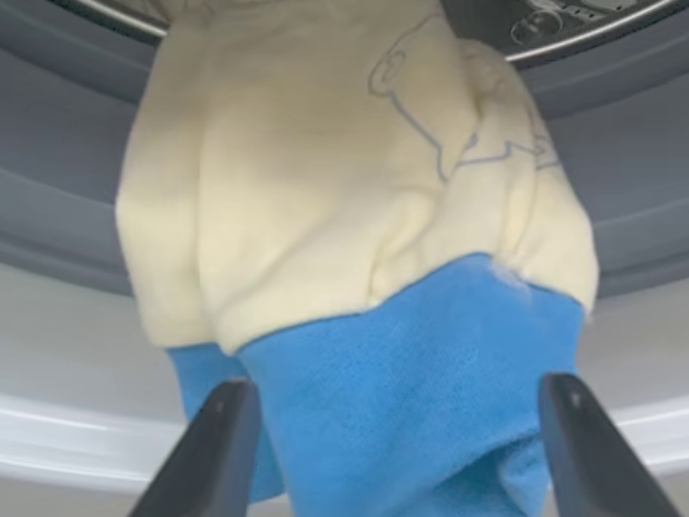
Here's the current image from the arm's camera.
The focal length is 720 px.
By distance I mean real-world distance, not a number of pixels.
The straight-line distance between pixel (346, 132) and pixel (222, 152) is 2.2 centimeters.
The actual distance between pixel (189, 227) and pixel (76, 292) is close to 5.0 centimeters.
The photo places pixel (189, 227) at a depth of 13.1 centimeters.
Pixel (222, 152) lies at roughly 12.9 centimeters from the camera.
